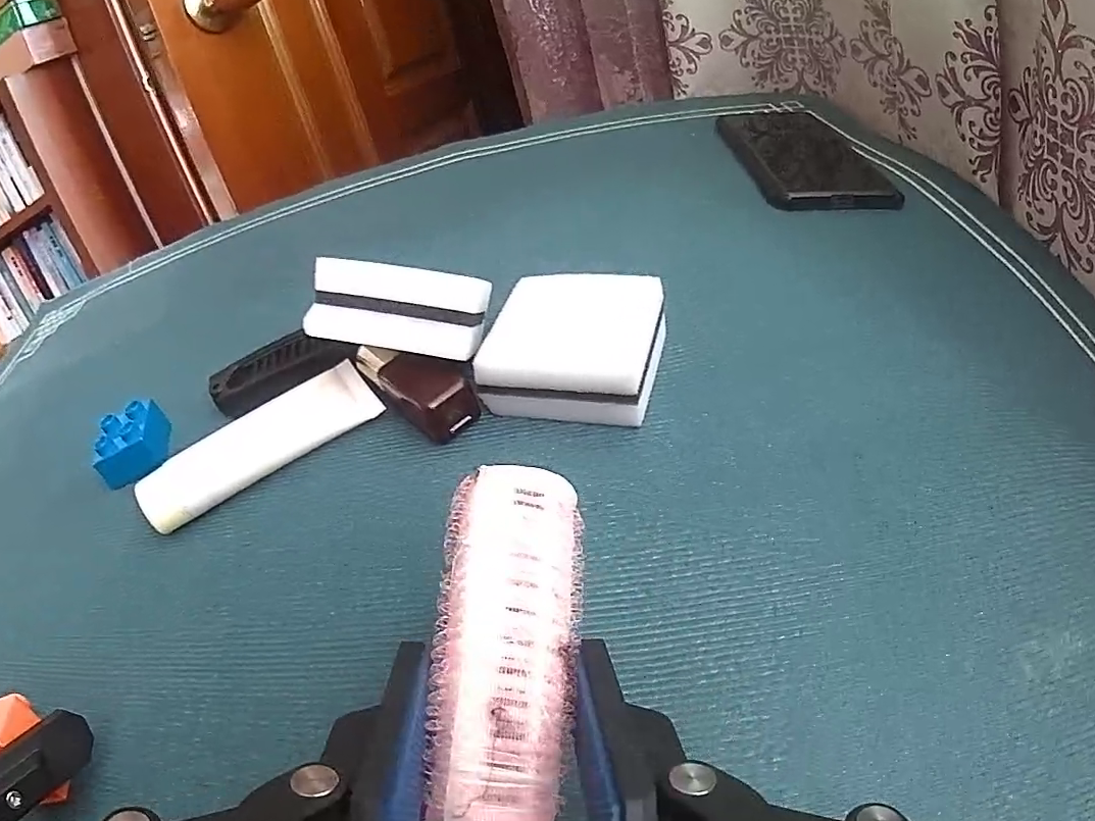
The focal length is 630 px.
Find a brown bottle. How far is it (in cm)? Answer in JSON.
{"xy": [430, 397], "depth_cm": 20.5}
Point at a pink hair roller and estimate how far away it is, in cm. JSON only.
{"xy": [513, 626], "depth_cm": 11.0}
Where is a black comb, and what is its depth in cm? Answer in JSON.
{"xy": [271, 371], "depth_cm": 24.8}
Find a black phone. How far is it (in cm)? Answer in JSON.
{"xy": [807, 162], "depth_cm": 29.1}
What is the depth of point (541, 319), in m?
0.201
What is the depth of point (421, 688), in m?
0.103
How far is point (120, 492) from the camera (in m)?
0.254
